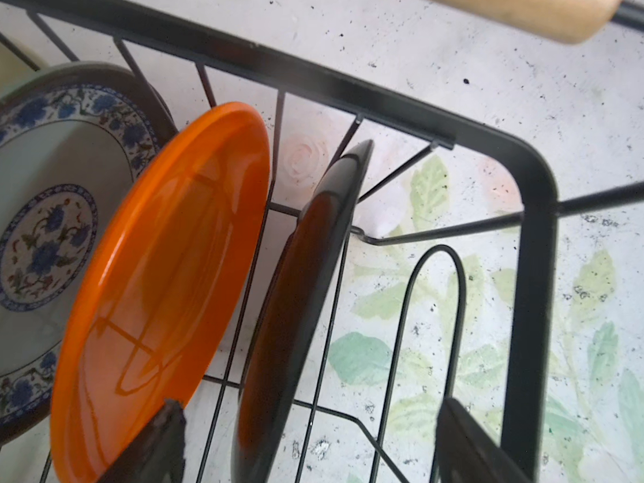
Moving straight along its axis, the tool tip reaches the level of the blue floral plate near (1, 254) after 2.4 in.
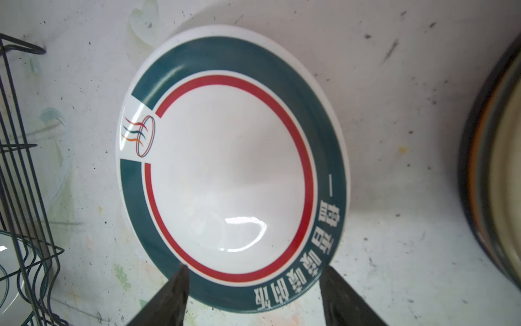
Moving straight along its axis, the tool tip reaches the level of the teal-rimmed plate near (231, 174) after 2.1 in.
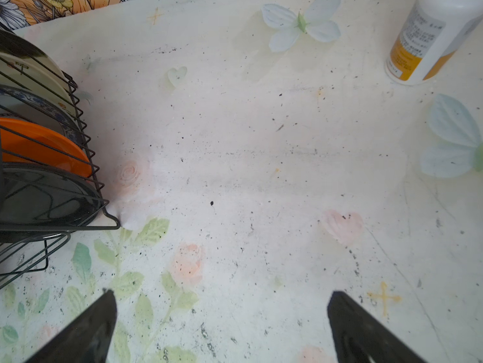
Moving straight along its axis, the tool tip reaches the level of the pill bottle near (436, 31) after 5.8 in.
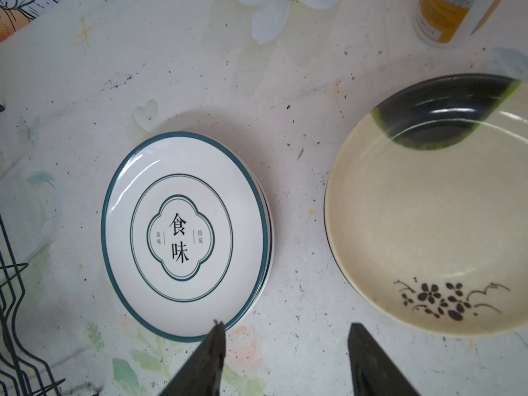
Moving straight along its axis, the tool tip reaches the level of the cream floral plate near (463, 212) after 2.7 in.
